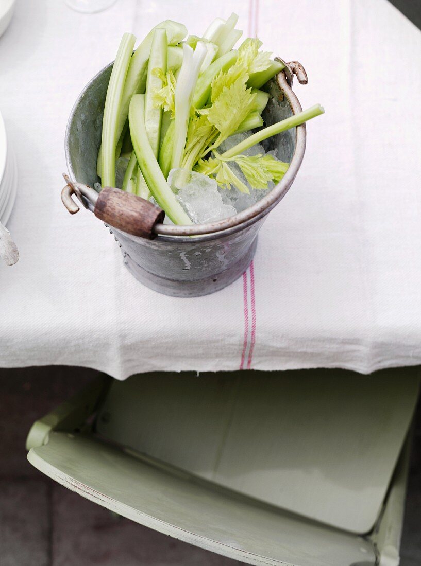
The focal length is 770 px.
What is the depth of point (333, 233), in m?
0.845
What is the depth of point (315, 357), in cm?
84.6
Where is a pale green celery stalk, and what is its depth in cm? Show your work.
Location: (114, 110)
Endpoints: (103, 186), (125, 33)
Apparent size = √((125 - 103)² + (186 - 33)²) = 155 px
Physical size ≈ 14.3 cm
Depth = focal length × physical size / apparent size = 770 × 14.3 / 155 = 71.0 cm
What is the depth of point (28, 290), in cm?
81.6
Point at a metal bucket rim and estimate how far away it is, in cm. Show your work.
Location: (231, 220)
Endpoints: (69, 175), (292, 181)
Apparent size = √((292 - 69)² + (181 - 175)²) = 223 px
Physical size ≈ 18.4 cm
Depth = focal length × physical size / apparent size = 770 × 18.4 / 223 = 63.5 cm
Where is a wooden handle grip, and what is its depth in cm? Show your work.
Location: (128, 212)
Endpoints: (97, 199), (161, 222)
Apparent size = √((161 - 97)² + (222 - 199)²) = 68 px
Physical size ≈ 5.5 cm
Depth = focal length × physical size / apparent size = 770 × 5.5 / 68 = 62.3 cm
